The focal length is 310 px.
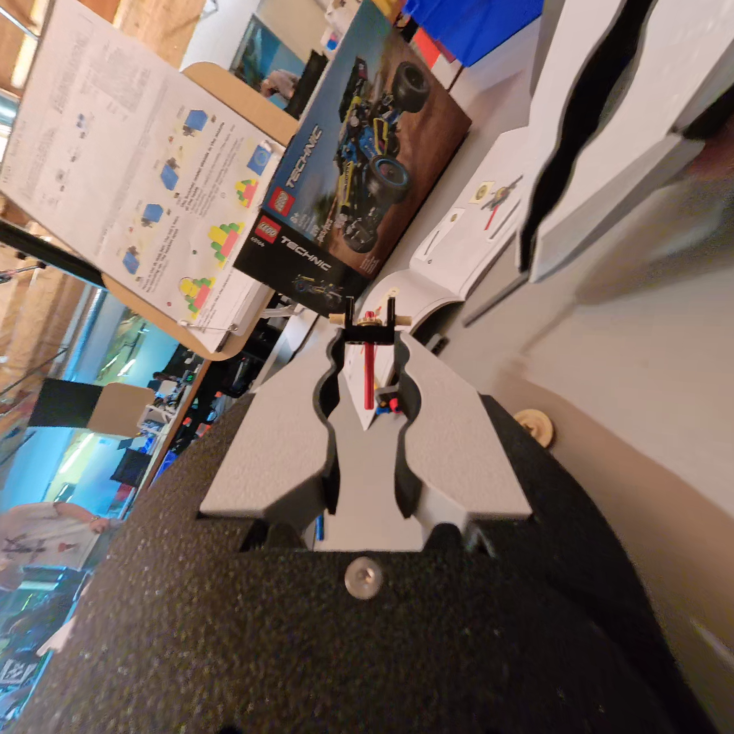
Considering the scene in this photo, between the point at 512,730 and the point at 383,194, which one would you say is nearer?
the point at 512,730

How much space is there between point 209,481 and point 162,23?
7.192 m

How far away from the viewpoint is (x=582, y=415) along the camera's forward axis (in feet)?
0.418

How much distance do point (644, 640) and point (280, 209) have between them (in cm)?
35.2

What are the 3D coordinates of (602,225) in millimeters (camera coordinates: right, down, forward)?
(82, -49, 108)

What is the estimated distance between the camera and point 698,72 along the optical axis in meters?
0.074

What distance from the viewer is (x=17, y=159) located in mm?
453

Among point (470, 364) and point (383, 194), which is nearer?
point (470, 364)

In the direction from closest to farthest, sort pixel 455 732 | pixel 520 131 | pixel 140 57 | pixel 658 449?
pixel 455 732
pixel 658 449
pixel 520 131
pixel 140 57

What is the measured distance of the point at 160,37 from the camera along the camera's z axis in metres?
4.471

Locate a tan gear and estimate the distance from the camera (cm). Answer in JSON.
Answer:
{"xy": [370, 320], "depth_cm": 14.5}

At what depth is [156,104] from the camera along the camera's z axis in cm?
39.7

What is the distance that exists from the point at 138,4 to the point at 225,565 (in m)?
6.939

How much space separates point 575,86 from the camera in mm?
102

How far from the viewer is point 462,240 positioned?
0.246 meters

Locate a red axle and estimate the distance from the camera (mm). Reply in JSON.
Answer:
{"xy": [369, 373], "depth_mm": 145}

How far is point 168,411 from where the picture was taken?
200.9 centimetres

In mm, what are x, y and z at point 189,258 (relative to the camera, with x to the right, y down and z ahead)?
(-249, -152, 431)

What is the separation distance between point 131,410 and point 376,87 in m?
2.053

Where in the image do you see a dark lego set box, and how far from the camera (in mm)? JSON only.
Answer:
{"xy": [357, 179], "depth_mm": 311}

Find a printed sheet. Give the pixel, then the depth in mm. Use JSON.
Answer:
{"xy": [131, 166], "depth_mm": 417}
